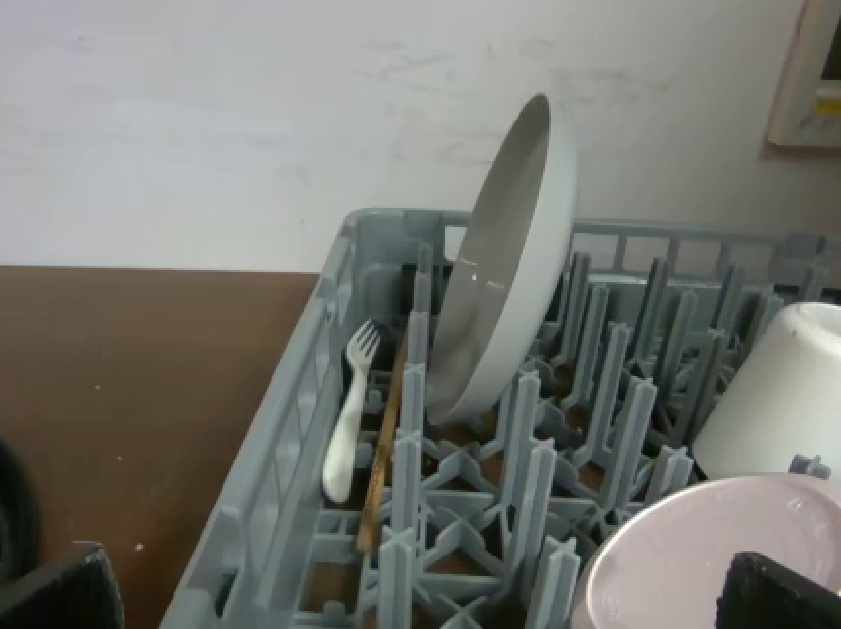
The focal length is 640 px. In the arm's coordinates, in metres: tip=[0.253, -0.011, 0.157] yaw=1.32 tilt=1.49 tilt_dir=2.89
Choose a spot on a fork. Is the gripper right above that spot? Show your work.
Fork: pixel (347, 420)
Where the gripper would land: below the image
Gap right in the image: about -0.036 m
Gap up in the image: about 0.230 m
Image right, in the arm's axes = (cos(yaw), sin(yaw)) = (cos(1.32), sin(1.32)) = (0.248, 0.969)
Image up, in the arm's axes = (-sin(yaw), cos(yaw)) = (-0.969, 0.248)
Move = gap right * image right + gap up * image up = -0.036 * (0.248, 0.969) + 0.230 * (-0.969, 0.248) = (-0.232, 0.022) m
Target = tip + move = (0.253, -0.011) + (-0.232, 0.022) = (0.021, 0.011) m
Length of the move = sqrt((-0.232)^2 + 0.022^2) = 0.233 m
Lined up (within 0.02 m)? 0.233 >= 0.02, so no
